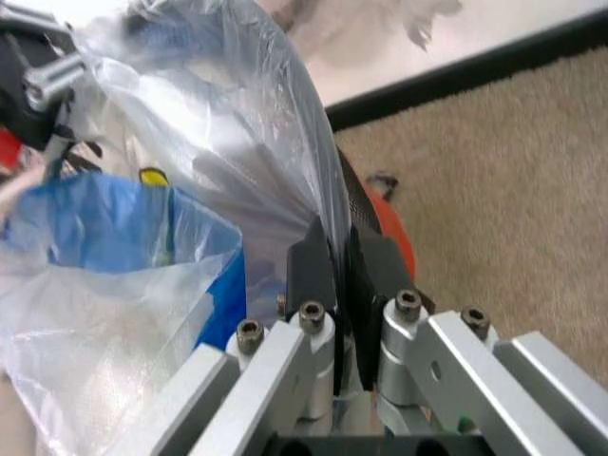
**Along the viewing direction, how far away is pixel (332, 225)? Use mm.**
119

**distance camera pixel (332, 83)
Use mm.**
544

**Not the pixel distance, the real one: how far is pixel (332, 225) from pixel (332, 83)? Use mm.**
469

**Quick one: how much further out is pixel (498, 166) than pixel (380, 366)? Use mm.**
365

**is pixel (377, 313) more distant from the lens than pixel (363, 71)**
no

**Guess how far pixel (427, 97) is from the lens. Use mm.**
539

